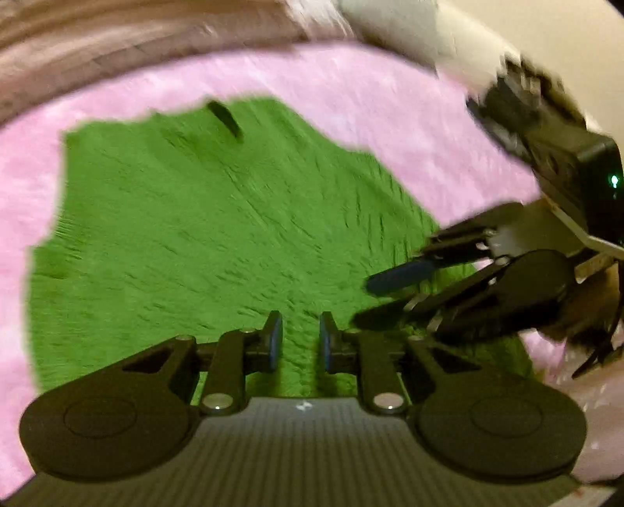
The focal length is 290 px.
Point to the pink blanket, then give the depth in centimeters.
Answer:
[351, 94], 50.6 centimeters

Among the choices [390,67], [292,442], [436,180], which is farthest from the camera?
[390,67]

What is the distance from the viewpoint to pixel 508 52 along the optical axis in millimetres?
697

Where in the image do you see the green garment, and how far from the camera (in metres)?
(218, 242), 0.223 metres

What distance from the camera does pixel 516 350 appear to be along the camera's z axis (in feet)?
0.726

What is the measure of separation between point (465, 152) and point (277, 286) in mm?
509

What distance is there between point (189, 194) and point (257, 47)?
1.586ft

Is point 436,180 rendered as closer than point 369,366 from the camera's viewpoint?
No

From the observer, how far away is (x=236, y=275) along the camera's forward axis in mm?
211

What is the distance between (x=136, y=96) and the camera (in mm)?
354

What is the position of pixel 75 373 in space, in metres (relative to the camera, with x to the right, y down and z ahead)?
(-0.154, 0.084, 0.142)

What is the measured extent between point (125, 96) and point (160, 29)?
141 millimetres

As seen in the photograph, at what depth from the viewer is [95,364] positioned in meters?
0.150

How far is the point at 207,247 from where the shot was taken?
8.61 inches

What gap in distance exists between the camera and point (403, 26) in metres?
0.700

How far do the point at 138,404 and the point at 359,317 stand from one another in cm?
17.8

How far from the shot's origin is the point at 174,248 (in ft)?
0.695

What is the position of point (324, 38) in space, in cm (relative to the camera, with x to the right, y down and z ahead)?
(6.1, -55.8, 62.4)

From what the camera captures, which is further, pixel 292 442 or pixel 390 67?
pixel 390 67
